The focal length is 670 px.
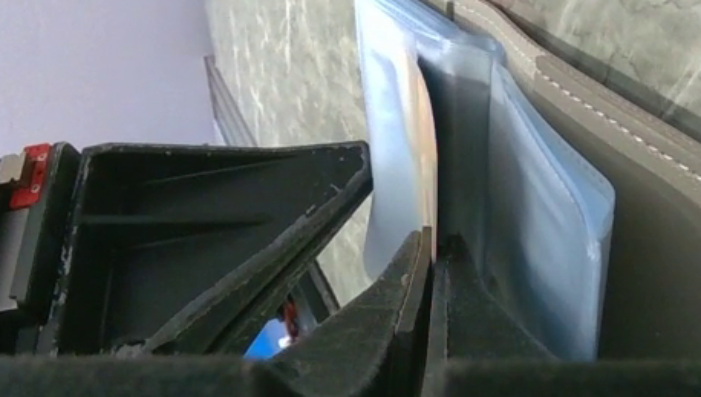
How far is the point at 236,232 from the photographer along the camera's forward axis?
0.650 feet

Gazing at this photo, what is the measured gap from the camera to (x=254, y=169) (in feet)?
0.683

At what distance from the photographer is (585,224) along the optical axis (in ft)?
0.337

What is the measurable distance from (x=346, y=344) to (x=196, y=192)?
0.432ft

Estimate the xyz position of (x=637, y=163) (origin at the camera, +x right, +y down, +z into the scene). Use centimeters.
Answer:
(4.5, -0.5, 9.9)

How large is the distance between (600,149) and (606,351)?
0.136ft

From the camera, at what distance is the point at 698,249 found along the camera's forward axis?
0.296 ft

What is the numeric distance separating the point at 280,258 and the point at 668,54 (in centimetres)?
12.7

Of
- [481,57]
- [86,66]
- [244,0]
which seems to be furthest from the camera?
[86,66]

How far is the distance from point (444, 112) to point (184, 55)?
0.580 meters

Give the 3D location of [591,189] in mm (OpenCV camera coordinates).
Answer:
(39, -1, 103)

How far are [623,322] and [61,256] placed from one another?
0.467 feet

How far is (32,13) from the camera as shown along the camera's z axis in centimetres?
62.1

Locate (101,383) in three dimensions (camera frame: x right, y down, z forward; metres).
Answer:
(-0.012, 0.009, 0.035)

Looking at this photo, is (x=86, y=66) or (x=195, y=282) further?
(x=86, y=66)

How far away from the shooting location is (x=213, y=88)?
69.3cm

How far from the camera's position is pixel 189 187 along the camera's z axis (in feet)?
0.683

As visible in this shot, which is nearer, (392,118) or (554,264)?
(554,264)

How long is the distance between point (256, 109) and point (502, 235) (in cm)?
36.9

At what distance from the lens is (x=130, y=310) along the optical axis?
0.626 ft

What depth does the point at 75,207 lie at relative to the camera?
0.193 m

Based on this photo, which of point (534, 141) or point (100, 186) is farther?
point (100, 186)

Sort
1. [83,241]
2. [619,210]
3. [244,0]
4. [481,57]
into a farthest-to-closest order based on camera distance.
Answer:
1. [244,0]
2. [83,241]
3. [481,57]
4. [619,210]
